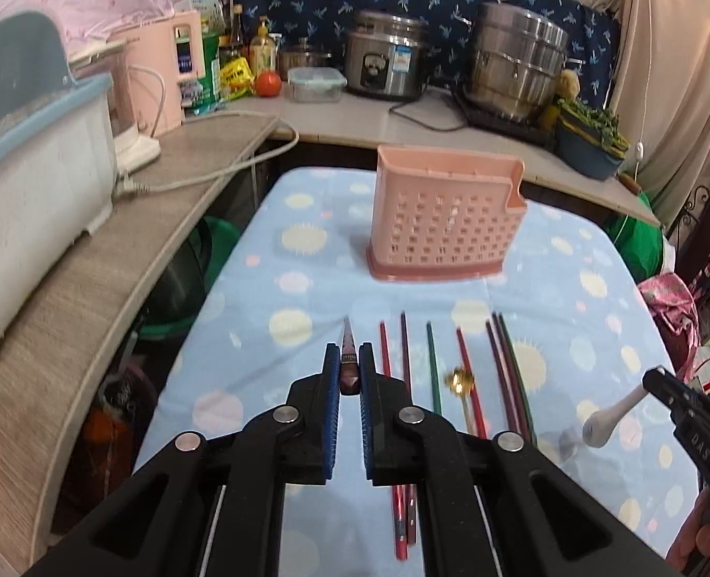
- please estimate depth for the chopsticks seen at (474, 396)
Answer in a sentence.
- The distance from the camera to the chopsticks seen at (474, 396) comes out to 28.9 cm.
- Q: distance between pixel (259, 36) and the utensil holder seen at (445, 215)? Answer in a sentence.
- The direct distance between pixel (259, 36) and the utensil holder seen at (445, 215) works out to 90.2 cm.
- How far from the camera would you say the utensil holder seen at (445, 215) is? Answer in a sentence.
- From where the picture was taken, the utensil holder seen at (445, 215) is about 32.2 cm away.
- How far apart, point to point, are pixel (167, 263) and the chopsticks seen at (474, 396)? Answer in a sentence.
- The direct distance between pixel (167, 263) and the chopsticks seen at (474, 396) works out to 34.6 cm.
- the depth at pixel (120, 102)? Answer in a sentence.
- Relative to the camera, pixel (120, 102) sits at a depth of 39.8 cm.
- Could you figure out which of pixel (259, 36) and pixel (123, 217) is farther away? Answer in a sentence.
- As for pixel (259, 36) and pixel (123, 217), the farther away is pixel (259, 36).
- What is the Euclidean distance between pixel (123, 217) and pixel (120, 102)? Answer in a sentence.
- The distance of pixel (123, 217) from pixel (120, 102) is about 29.8 cm.
